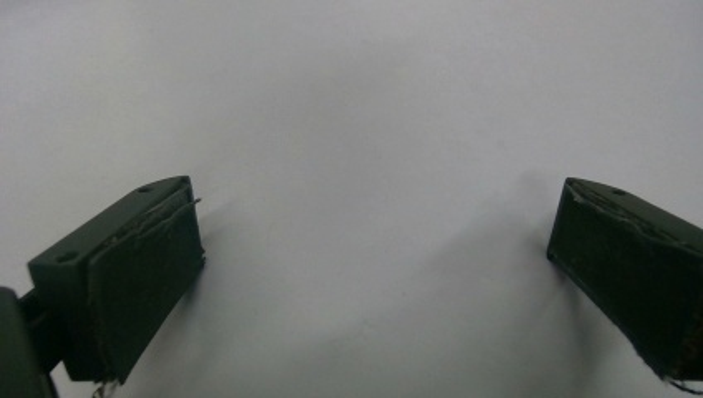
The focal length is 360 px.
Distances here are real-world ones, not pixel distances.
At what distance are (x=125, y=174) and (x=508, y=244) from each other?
0.112 meters

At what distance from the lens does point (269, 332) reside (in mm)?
89

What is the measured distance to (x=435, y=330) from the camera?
9.0 centimetres

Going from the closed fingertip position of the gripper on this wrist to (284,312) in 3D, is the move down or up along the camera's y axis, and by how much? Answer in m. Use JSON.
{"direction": "down", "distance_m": 0.027}

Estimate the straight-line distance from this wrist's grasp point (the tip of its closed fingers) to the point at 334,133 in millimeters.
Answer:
27

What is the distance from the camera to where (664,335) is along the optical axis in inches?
2.37

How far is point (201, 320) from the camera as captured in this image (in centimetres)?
9.0

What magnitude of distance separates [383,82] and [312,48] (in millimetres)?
29

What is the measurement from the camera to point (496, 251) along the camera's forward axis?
0.324ft

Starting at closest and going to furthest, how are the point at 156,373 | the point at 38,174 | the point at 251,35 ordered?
the point at 156,373
the point at 38,174
the point at 251,35

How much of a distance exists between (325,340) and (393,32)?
10.7 cm

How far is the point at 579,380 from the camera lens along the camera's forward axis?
86 mm

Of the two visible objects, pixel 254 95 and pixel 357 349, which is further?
pixel 254 95

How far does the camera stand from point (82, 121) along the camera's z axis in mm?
112

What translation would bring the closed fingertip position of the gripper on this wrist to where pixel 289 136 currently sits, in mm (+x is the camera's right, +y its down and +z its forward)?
(-29, -21, 0)

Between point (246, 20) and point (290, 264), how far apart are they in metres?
0.093

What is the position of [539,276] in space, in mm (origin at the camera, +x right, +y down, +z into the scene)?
(51, 21, 96)

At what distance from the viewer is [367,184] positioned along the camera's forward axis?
106mm

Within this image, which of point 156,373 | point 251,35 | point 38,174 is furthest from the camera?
point 251,35

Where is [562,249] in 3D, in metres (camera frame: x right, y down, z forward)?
(0.049, 0.012, 0.083)

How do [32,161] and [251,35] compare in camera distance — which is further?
[251,35]

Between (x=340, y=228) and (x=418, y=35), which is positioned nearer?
(x=340, y=228)

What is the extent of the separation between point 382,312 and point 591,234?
0.165ft

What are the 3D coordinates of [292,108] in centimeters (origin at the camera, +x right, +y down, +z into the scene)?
(-1.9, -2.9, 11.6)

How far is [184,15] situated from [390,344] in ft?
0.435

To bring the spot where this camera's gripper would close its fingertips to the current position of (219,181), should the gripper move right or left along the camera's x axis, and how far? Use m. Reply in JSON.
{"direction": "left", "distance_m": 0.048}

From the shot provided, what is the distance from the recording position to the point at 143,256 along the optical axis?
0.215 feet
